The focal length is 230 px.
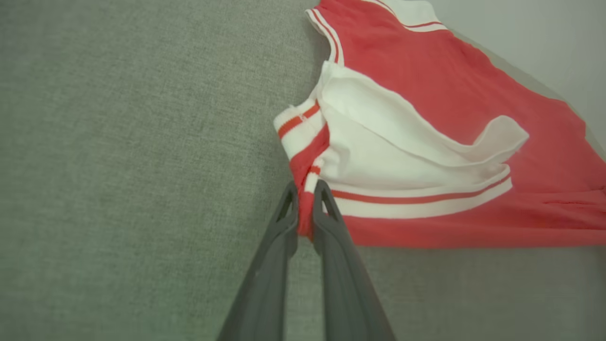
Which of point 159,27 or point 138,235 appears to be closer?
point 138,235

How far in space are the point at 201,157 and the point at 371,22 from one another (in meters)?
0.205

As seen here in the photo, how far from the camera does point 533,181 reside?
0.705 ft

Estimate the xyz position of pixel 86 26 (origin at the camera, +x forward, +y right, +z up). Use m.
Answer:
(0.127, -0.131, 0.093)

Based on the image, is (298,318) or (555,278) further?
(555,278)

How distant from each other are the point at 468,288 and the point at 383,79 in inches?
6.88

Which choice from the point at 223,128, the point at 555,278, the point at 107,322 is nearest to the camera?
the point at 107,322

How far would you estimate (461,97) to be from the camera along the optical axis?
23.1 centimetres

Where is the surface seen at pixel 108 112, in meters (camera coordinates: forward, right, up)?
(0.116, -0.104, 0.037)

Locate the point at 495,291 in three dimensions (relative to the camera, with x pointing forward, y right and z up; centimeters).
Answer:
(16.7, 14.6, -8.4)

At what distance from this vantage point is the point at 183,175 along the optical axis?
12.1cm

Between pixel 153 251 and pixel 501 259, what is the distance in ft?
0.798

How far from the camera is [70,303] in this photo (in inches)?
3.66

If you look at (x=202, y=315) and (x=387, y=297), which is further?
(x=387, y=297)

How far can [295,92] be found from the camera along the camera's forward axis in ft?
0.521

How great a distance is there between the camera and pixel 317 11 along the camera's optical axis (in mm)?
193

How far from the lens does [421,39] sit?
9.63 inches

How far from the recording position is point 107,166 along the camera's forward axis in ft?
0.360

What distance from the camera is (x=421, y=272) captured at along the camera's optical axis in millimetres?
150

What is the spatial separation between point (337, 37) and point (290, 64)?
5.5 centimetres

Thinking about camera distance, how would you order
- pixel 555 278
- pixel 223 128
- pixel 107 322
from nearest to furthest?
pixel 107 322 → pixel 223 128 → pixel 555 278

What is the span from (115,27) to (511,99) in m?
0.387

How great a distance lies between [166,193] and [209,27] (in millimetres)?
121
